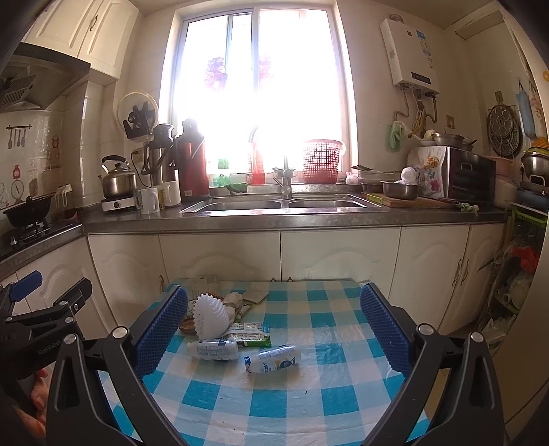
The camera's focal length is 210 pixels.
I'd like the distance from the camera to point <120, 148>. Round it. roughly 0.98 meters
Point <226, 57> further away than the green wrapper at <250, 333>? Answer yes or no. yes
Looking from the camera, how much further away is point <396, 160> than point <294, 278>? Round it. roughly 0.38 meters
Which is nearer in depth, point <293, 154> or point <176, 350>? point <176, 350>
How far is point <334, 168> from me, looking through this camera? Round it. roughly 1.02 meters
Distance from point <226, 57> to the green wrapper at <250, 333>? Round it. roughly 1.47 meters
